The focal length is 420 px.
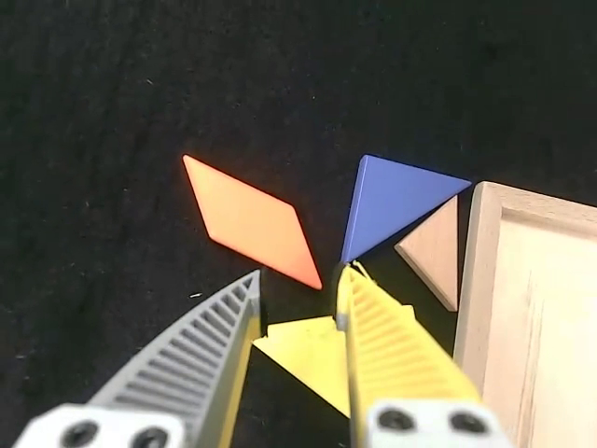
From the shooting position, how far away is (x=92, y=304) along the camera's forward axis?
0.161 meters

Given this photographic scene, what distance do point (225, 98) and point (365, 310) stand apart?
0.113 metres

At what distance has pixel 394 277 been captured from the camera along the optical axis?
174 mm

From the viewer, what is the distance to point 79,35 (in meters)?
0.182

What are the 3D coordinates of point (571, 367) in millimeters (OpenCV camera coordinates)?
(114, 60, 172)

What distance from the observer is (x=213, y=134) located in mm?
179

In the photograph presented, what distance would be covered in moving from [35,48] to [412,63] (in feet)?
0.537

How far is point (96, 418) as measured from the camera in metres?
0.072

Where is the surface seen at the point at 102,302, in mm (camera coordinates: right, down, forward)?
(-71, 32, 161)

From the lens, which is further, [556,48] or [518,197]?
[556,48]

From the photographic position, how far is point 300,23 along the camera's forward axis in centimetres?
19.3

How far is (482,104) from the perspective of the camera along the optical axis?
0.194m

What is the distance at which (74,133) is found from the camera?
17.3 cm

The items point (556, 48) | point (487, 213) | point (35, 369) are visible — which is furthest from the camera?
point (556, 48)

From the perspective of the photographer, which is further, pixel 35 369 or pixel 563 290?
pixel 563 290

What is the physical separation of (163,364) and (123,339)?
3.08 inches

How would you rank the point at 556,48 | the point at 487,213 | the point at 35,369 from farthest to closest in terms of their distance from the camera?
the point at 556,48 > the point at 487,213 > the point at 35,369

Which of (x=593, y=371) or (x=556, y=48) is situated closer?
(x=593, y=371)

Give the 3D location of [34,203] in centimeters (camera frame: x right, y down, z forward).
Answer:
(-9.9, -0.6, 16.6)

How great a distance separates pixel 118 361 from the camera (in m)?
0.158

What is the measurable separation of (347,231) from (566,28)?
0.500ft

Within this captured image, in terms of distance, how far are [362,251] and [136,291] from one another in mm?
89

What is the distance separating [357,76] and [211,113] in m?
0.067
